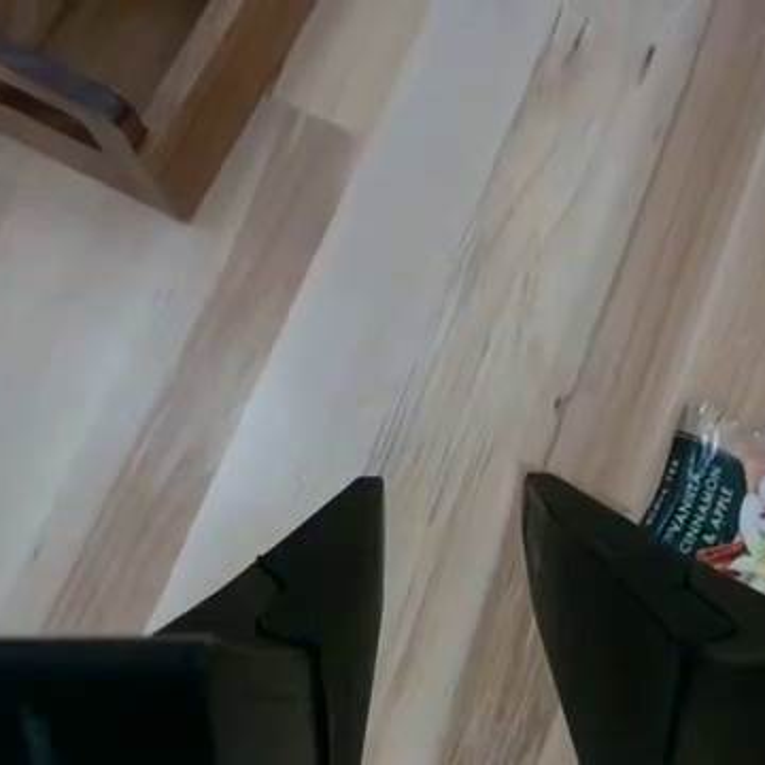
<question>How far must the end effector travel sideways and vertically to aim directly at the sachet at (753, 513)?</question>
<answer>4.3in to the right, 2.4in down.</answer>
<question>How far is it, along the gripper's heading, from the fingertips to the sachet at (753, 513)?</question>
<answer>4.1in.</answer>
